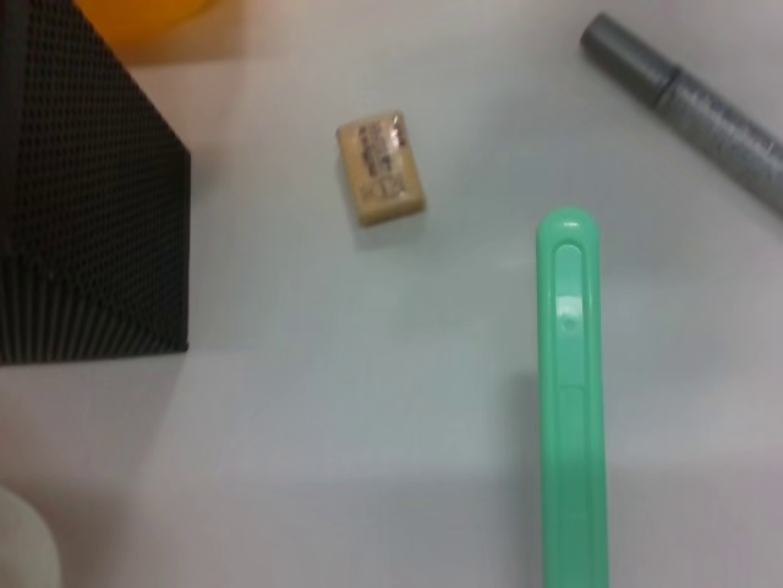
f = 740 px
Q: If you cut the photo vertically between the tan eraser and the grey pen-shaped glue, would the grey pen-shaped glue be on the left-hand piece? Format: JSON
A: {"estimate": "no"}
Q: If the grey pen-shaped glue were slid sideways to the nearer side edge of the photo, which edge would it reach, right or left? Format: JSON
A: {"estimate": "right"}
